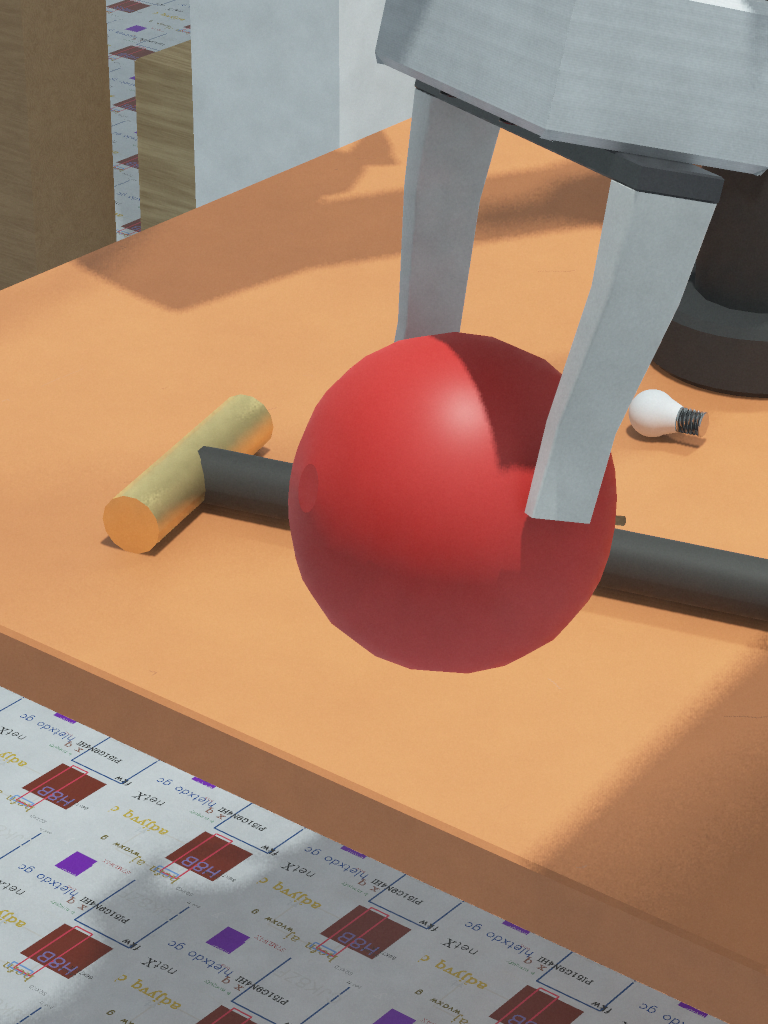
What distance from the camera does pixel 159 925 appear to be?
2.231 m

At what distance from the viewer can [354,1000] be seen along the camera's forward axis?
2145mm

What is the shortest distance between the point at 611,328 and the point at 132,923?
1.692 meters

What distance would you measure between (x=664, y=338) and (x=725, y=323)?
3.5cm

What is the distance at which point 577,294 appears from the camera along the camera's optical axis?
141.2cm

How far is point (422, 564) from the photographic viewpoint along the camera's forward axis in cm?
63.0

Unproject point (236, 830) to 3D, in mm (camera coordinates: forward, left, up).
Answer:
(2353, 126, -273)

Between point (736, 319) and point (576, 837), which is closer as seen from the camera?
point (576, 837)

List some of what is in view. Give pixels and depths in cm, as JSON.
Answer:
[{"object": "bulb", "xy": [665, 416], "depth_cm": 125.0}]

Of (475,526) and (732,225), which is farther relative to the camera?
(732,225)

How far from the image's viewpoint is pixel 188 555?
1.161 metres

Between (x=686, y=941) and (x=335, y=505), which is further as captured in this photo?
(x=686, y=941)

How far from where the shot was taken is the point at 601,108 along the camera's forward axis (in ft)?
1.947

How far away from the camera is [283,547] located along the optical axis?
1168 mm

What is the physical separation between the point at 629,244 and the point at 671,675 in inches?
19.68

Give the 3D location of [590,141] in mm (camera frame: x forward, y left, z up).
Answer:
(596, -45, 80)

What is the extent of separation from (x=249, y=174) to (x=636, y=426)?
4.763 feet

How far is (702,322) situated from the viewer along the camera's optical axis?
129.5cm
